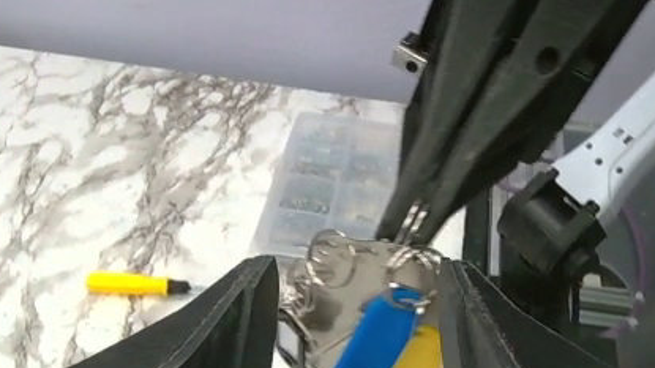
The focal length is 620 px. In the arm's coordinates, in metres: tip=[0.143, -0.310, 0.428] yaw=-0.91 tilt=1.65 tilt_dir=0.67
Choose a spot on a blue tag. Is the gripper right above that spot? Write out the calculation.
Blue tag: pixel (385, 329)
Where the gripper would land: below the picture
Offset right in the picture ≈ 0.011 m
Offset up in the picture ≈ 0.022 m
Picture right, in the arm's axes = (cos(yaw), sin(yaw)) = (cos(-0.91), sin(-0.91)) = (0.614, -0.790)
Picture up, in the arm's axes = (-sin(yaw), cos(yaw)) = (0.790, 0.614)
Move = offset right * picture right + offset up * picture up = 0.011 * (0.614, -0.790) + 0.022 * (0.790, 0.614) = (0.024, 0.005) m
Goal = tip + move = (0.143, -0.310) + (0.024, 0.005) = (0.167, -0.305) m
Distance to move = sqrt(0.024^2 + 0.005^2) = 0.025 m
Lined up (within 0.02 m)? 0.025 >= 0.02, so no
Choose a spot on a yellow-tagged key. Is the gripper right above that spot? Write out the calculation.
Yellow-tagged key: pixel (420, 362)
Where the gripper would land: below the picture
Offset right in the picture ≈ 0.025 m
Offset up in the picture ≈ 0.024 m
Picture right, in the arm's axes = (cos(yaw), sin(yaw)) = (cos(-0.91), sin(-0.91)) = (0.614, -0.790)
Picture up, in the arm's axes = (-sin(yaw), cos(yaw)) = (0.790, 0.614)
Move = offset right * picture right + offset up * picture up = 0.025 * (0.614, -0.790) + 0.024 * (0.790, 0.614) = (0.034, -0.005) m
Goal = tip + move = (0.143, -0.310) + (0.034, -0.005) = (0.177, -0.315) m
Distance to move = sqrt(0.034^2 + (-0.005)^2) = 0.034 m
Lined up (within 0.02 m)? 0.034 >= 0.02, so no
